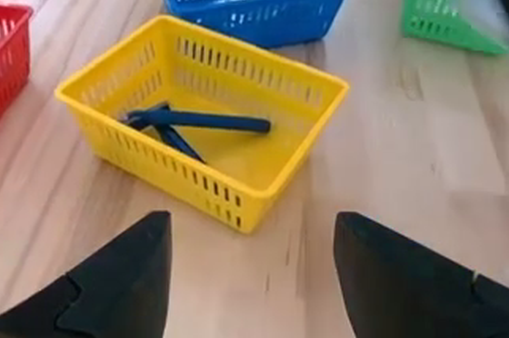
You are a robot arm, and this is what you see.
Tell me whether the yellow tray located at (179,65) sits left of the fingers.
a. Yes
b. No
a.
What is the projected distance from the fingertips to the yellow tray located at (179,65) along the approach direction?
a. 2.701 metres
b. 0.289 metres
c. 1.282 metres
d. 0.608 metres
b.
